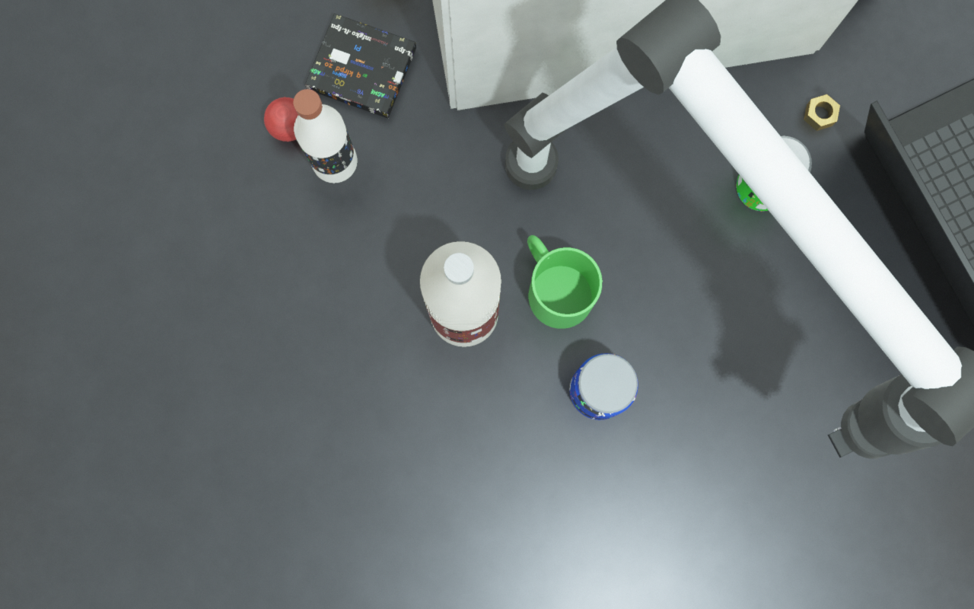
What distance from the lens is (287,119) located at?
141.2 cm

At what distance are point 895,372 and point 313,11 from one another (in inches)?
35.50

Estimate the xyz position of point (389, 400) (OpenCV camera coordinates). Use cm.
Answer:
(-12.4, 12.2, 141.1)

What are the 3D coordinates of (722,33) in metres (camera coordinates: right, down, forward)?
(0.289, -0.332, 1.354)

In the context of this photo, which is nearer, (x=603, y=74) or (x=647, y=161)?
(x=603, y=74)

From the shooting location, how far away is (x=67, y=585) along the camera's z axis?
1.374 m

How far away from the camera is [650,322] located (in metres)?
1.428

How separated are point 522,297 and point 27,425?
65.1 cm

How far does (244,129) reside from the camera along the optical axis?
146.7 cm

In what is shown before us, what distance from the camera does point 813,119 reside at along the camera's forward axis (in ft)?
4.756

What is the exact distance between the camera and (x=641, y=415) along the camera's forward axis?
1.409m

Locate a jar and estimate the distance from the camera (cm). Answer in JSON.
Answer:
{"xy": [603, 387], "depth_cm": 130.4}

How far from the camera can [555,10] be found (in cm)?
120.3

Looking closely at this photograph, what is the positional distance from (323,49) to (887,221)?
0.777 metres

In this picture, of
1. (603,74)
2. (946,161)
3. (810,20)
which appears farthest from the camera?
(946,161)

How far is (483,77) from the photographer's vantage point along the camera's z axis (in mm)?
1367

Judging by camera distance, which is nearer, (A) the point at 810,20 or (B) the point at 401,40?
(A) the point at 810,20

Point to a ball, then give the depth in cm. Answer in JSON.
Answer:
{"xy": [281, 119], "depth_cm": 141.1}

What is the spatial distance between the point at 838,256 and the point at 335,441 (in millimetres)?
767
